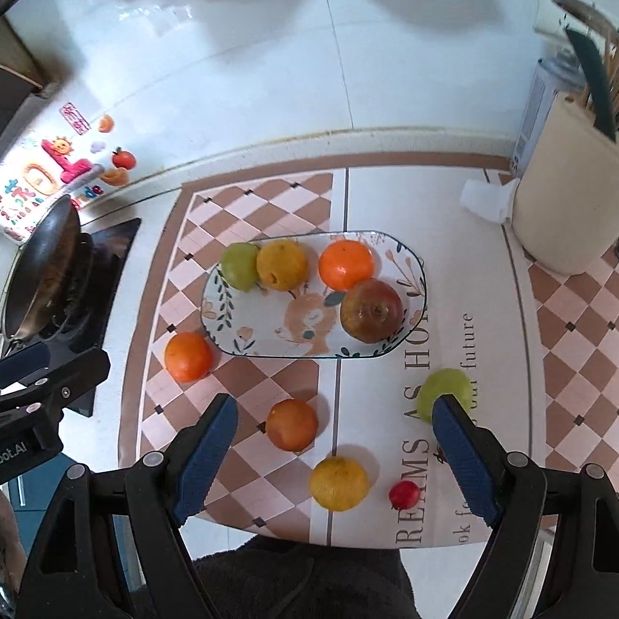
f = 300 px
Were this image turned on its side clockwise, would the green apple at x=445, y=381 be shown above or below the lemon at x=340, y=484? below
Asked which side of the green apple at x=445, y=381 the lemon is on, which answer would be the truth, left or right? left
